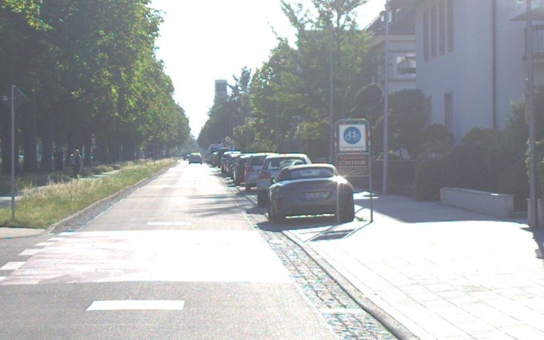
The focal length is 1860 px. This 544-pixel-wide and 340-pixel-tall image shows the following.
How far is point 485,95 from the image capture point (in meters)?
63.7

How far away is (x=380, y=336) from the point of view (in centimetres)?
1637

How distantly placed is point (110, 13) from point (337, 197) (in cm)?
2869

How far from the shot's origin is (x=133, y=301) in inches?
768

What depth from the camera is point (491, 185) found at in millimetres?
42210

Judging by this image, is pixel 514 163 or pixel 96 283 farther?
pixel 514 163

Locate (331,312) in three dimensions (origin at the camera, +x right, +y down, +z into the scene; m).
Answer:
(0.59, 1.41, 18.44)

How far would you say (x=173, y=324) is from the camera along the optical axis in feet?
55.2

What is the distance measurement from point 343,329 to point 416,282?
5.11 metres

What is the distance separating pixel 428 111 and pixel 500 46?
3.40m

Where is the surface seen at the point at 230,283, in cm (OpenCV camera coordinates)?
(-50, 134, 2203)

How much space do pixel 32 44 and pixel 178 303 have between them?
4865 centimetres

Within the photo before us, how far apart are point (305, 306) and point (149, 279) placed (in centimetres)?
386

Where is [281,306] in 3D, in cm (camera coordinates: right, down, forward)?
(10, 139, 1904)

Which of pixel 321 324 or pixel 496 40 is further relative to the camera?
pixel 496 40

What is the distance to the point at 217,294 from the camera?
67.2 feet

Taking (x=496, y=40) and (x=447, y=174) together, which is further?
(x=496, y=40)

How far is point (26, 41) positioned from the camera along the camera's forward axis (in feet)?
240

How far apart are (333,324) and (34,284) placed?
19.7ft

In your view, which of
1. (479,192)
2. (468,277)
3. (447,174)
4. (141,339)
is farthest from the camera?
(447,174)

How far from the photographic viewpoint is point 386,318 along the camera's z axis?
17.9 meters

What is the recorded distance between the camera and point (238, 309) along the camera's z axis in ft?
61.1

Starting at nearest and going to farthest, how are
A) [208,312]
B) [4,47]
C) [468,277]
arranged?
[208,312], [468,277], [4,47]
